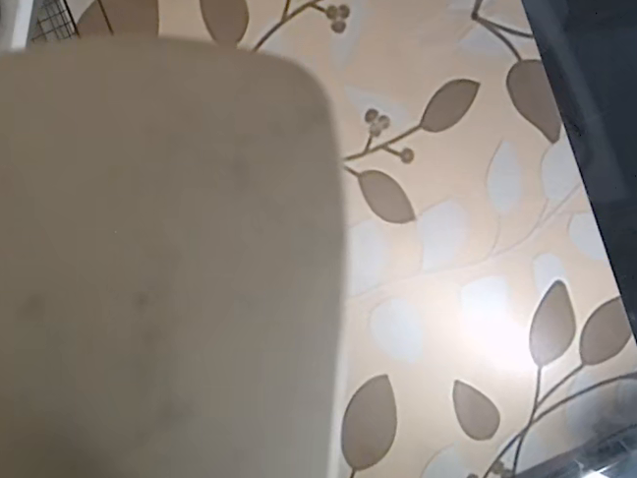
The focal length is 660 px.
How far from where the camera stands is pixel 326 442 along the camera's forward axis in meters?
0.075

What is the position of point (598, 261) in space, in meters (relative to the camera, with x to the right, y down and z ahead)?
(0.311, 0.013, 0.909)

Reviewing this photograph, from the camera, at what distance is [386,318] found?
84.6cm

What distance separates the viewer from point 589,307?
0.919 metres

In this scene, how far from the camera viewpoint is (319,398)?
0.073 m

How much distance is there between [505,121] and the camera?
838 millimetres

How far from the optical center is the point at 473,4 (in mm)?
801

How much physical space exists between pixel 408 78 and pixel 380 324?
27.1cm

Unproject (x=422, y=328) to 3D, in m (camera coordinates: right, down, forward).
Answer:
(0.109, 0.091, 0.862)

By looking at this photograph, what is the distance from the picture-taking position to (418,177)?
821mm

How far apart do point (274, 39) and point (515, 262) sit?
0.378m

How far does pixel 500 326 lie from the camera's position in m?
0.892

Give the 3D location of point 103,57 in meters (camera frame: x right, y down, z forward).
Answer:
(-0.022, -0.017, 0.063)

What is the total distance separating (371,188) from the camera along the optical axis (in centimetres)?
80.6
